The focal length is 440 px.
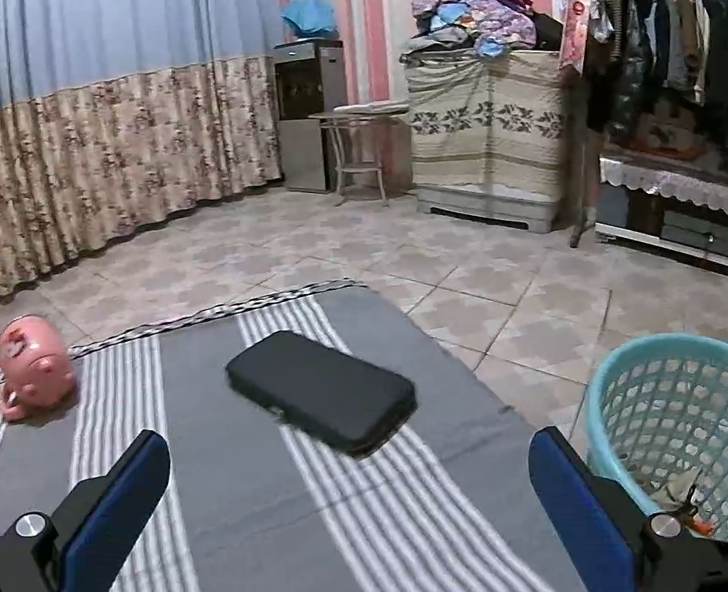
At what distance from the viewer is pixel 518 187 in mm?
1925

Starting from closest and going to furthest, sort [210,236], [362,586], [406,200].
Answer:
[362,586]
[210,236]
[406,200]

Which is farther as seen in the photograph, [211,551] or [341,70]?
[341,70]

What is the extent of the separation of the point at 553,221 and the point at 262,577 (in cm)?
210.4

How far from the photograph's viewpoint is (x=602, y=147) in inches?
70.28

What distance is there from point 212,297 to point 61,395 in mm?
1275

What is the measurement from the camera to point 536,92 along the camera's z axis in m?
1.68

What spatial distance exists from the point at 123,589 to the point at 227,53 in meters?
2.92

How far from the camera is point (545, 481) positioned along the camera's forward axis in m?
0.10

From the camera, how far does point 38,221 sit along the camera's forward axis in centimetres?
177.2

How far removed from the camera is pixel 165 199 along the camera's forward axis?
2439mm

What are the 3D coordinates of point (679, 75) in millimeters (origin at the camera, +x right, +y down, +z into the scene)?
(1206, -842, 1190)

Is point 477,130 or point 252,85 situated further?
point 252,85

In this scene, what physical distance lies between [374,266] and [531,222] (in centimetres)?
83.3

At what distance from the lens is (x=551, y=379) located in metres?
1.05

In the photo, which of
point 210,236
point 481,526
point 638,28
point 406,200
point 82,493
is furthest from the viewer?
point 406,200

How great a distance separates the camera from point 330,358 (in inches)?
14.29

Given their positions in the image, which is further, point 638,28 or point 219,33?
point 219,33

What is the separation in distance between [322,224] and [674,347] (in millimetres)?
1990

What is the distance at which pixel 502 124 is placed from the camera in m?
1.83

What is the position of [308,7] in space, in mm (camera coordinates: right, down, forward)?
(-334, -1851, 2369)

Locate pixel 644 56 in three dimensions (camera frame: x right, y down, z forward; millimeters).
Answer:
(1117, -952, 1288)

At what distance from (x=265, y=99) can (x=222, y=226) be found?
3.451 ft
